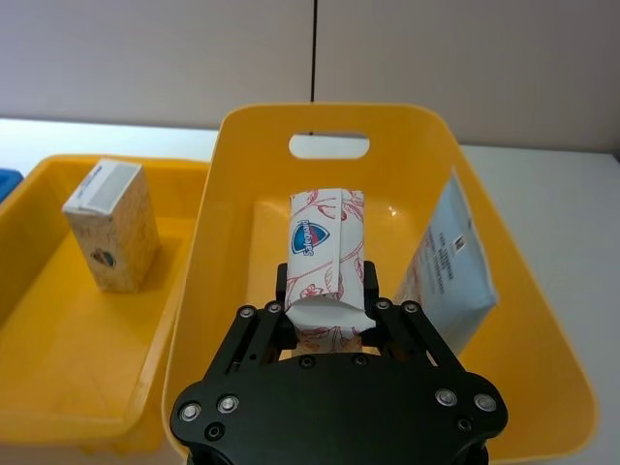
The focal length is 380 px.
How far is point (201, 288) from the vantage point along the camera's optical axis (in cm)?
23.8

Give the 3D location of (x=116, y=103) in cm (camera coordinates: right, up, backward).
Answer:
(-25.2, 16.5, -48.7)

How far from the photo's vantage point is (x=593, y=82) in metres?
0.445

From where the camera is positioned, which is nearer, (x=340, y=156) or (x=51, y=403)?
(x=51, y=403)

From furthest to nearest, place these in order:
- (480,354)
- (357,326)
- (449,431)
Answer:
1. (480,354)
2. (357,326)
3. (449,431)

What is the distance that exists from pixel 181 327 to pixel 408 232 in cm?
27.4

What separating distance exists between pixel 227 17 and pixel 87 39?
168 millimetres

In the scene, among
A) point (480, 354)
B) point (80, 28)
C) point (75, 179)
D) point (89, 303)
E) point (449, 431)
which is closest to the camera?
point (449, 431)

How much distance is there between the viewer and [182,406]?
0.110 meters

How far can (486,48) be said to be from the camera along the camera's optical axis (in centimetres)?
41.9

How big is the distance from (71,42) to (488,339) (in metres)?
0.517

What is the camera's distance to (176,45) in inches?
16.60

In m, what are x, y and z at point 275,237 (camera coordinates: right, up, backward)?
(-0.037, -0.007, -0.394)

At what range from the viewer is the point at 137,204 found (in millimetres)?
305

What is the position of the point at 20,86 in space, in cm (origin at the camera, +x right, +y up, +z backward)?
(-37.1, 18.4, -48.0)

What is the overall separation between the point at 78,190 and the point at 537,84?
1.620 feet

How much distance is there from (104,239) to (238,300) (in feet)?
0.382

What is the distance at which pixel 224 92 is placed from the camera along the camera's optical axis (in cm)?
46.3

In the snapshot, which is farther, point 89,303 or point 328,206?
point 89,303

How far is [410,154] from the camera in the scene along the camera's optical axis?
389mm

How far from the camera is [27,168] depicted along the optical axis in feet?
1.468

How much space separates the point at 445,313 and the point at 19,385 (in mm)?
307

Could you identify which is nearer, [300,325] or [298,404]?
[298,404]
